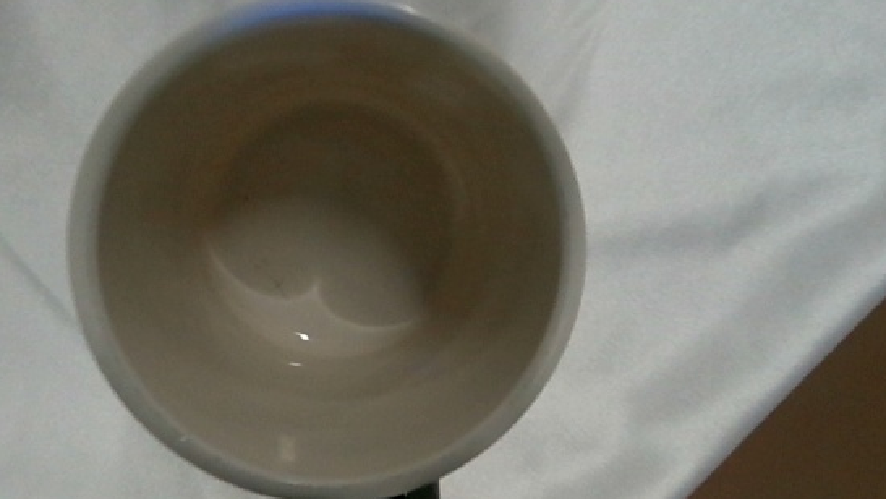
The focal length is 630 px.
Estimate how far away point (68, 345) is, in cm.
20.7
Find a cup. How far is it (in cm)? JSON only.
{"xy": [327, 258], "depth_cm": 19.5}
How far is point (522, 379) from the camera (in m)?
0.137
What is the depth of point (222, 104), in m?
0.152
